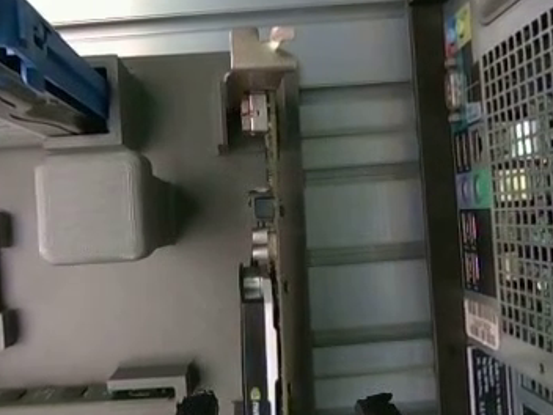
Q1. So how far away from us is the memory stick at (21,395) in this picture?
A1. About 0.279 m.

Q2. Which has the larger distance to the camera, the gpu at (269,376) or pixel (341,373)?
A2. pixel (341,373)

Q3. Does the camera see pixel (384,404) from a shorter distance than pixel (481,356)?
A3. yes

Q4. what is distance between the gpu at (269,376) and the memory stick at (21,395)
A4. Close to 0.132 m.

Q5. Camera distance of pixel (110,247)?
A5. 0.156 m, roughly.

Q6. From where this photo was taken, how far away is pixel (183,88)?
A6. Looks like 0.299 m.

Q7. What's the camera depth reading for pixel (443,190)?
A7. Close to 0.289 m.

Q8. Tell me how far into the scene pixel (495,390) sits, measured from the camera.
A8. Estimated at 0.289 m.

